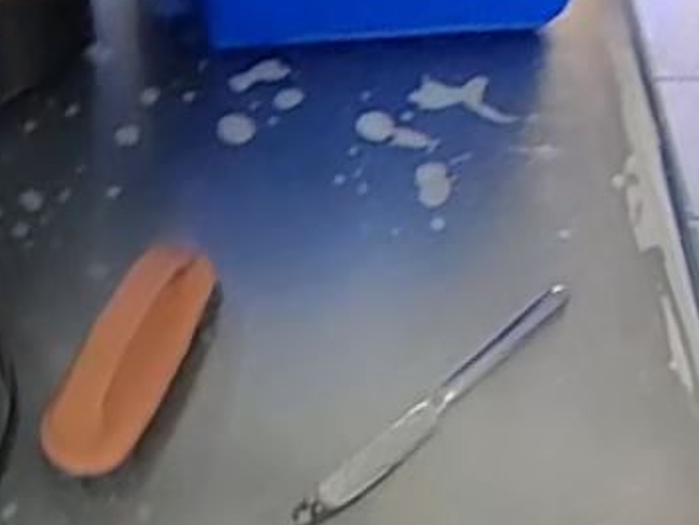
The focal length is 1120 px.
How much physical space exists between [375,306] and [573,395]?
13.2 cm

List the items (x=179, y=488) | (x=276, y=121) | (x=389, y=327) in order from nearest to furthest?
(x=179, y=488) < (x=389, y=327) < (x=276, y=121)

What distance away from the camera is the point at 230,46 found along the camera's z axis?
827 millimetres

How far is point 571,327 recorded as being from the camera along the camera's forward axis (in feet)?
2.283

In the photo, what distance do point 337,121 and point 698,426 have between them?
0.310 meters

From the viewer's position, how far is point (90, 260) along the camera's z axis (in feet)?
2.262

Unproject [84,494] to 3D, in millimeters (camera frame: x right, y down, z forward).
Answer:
(-146, 128, 620)

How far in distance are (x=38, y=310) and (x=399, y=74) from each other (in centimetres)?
30.1

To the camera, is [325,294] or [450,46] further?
[450,46]

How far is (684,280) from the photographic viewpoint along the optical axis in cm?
72.7

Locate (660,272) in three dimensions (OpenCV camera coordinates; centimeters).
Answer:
(20.2, 0.6, 72.7)

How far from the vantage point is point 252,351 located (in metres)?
0.673

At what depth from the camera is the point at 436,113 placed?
785 mm

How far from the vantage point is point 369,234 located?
0.727 m

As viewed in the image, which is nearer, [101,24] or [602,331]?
[602,331]

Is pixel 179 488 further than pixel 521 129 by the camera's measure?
No

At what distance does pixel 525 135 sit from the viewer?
786 mm

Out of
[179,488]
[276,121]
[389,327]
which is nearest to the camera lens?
[179,488]

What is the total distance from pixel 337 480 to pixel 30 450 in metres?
0.171

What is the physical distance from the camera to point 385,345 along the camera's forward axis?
0.682 m

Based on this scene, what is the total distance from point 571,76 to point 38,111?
381mm

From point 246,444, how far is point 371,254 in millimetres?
154

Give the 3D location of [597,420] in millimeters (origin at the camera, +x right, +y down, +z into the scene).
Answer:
(147, 94, 665)
